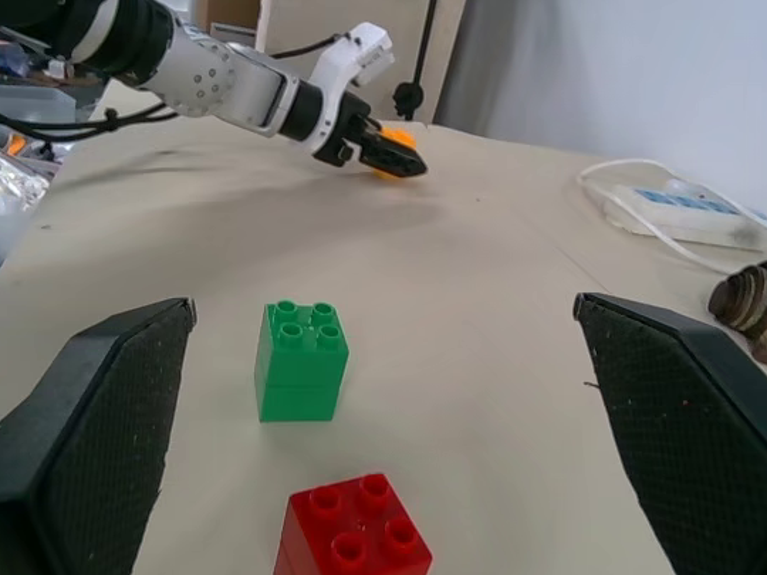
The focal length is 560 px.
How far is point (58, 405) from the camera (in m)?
0.063
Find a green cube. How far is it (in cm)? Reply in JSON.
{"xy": [303, 348], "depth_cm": 22.5}
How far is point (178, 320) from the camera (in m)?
0.097
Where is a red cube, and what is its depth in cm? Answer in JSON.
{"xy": [352, 552], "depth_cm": 14.7}
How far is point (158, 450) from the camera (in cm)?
8.4
